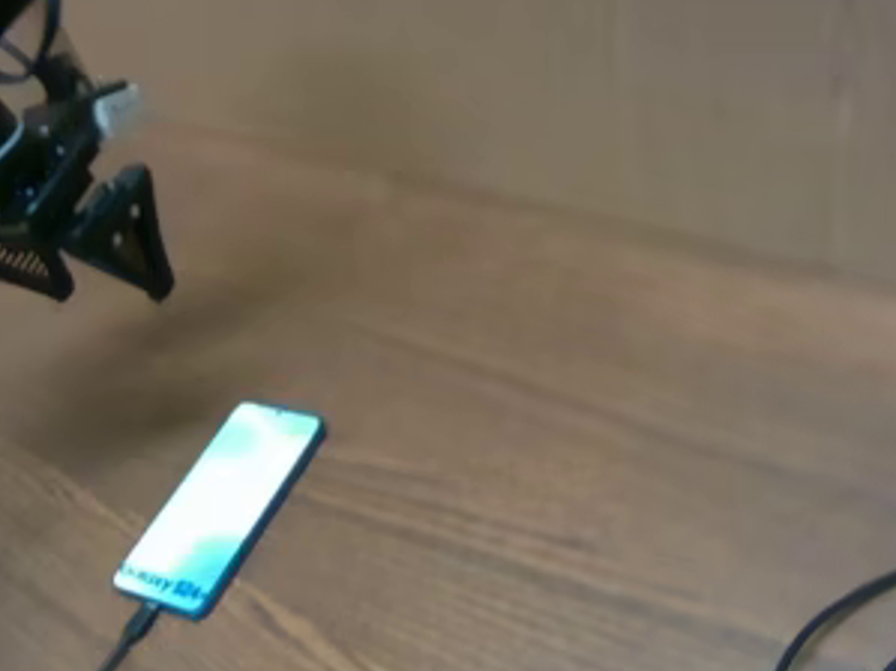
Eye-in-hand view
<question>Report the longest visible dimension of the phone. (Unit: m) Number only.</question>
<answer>0.156</answer>
